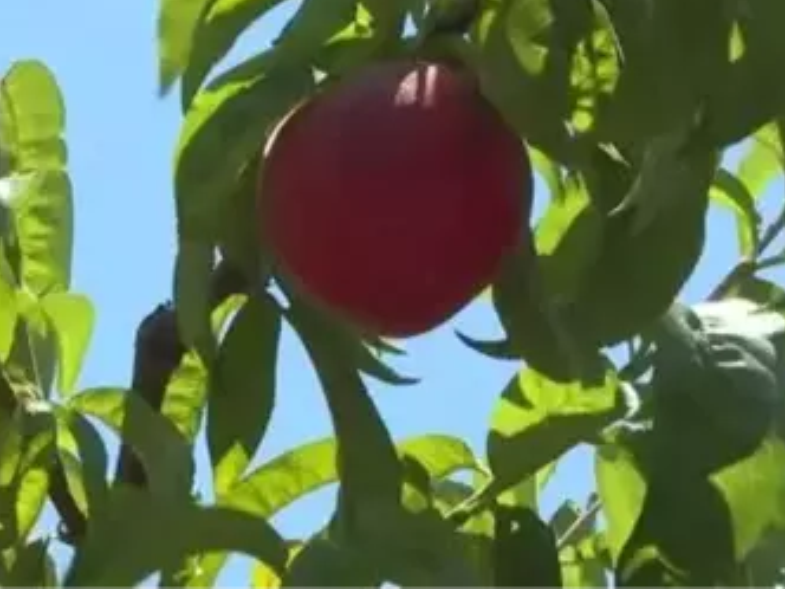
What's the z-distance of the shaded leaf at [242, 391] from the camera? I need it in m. 1.248
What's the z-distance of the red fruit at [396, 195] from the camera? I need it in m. 1.178
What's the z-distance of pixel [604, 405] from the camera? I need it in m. 1.243
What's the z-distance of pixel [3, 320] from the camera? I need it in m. 1.230
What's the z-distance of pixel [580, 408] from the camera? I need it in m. 1.248
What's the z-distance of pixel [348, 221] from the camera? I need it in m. 1.174
